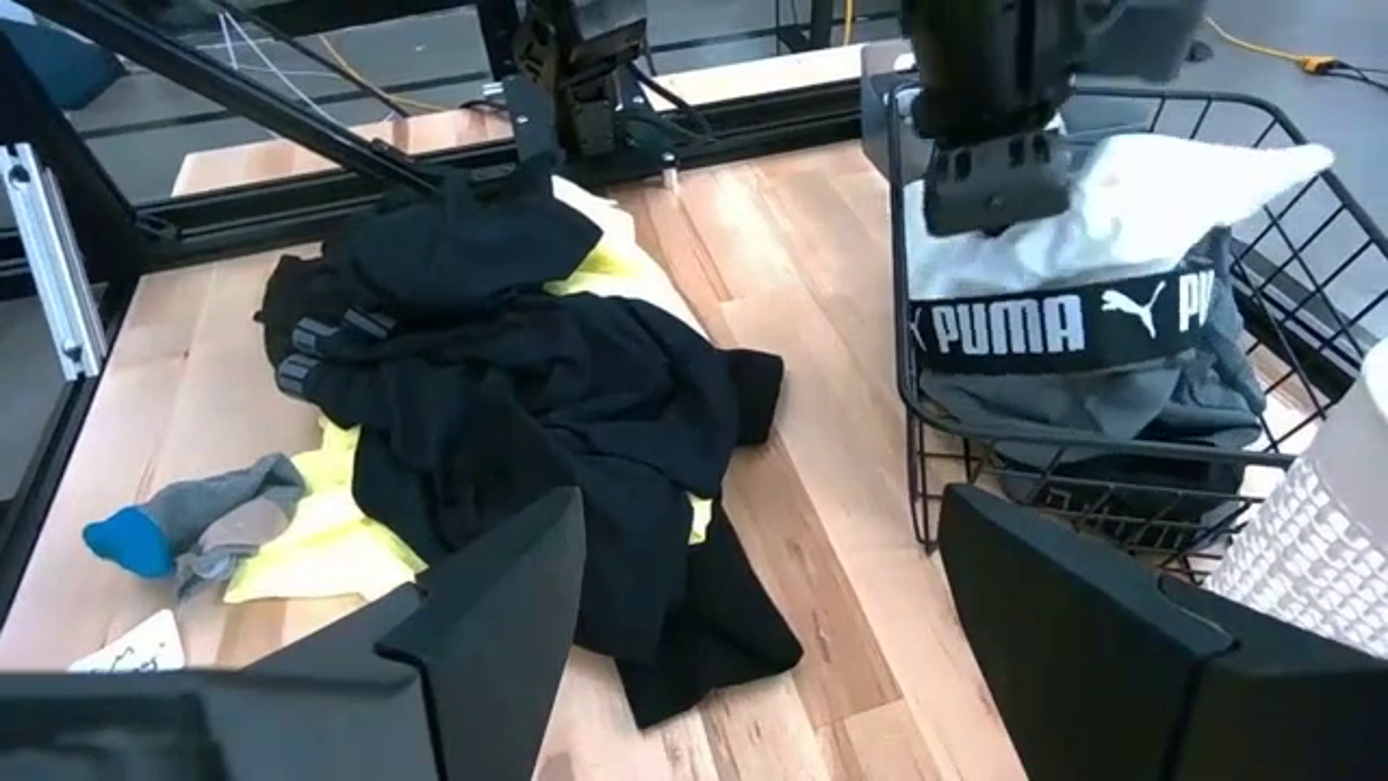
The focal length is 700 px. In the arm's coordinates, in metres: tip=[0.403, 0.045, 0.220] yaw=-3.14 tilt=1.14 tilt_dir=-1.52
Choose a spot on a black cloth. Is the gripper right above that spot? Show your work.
Black cloth: at (517, 391)
Spot straight below the gripper: below the image
Error right in the image ≈ -0.119 m
Error up in the image ≈ 0.177 m
Image right, in the arm's axes = (cos(yaw), sin(yaw)) = (cos(-3.14), sin(-3.14)) = (-1.000, -0.002)
Image up, in the arm's axes = (-sin(yaw), cos(yaw)) = (0.002, -1.000)
Move = error right × image right + error up × image up = -0.119 × (-1.000, -0.002) + 0.177 × (0.002, -1.000) = (0.119, -0.177) m
New position = tip + move = (0.403, 0.045) + (0.119, -0.177) = (0.522, -0.132) m
Length of the move = √(0.119² + (-0.177)²) = 0.213 m
Lined up (within 0.02 m)? 0.213 ≥ 0.02, so no
